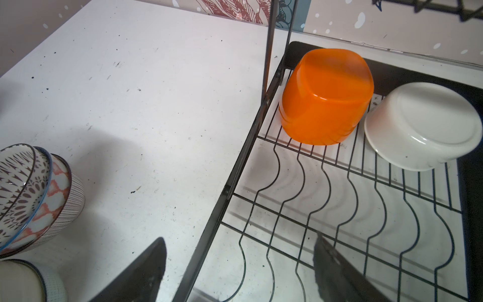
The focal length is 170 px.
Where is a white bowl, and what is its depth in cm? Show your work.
Position in the image: (423, 125)
Endpoints: (404, 84), (438, 163)
Size in the image = √((438 − 404)² + (163 − 84)²) = 86 px
Real size ≈ 10.1 cm
Depth = focal length × real size ÷ size in the image = 170 × 10.1 ÷ 86 = 20.0 cm
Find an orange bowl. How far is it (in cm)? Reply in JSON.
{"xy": [326, 96], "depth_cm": 19.4}
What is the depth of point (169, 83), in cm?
34.8
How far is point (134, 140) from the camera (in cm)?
29.7
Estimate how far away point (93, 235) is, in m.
0.238
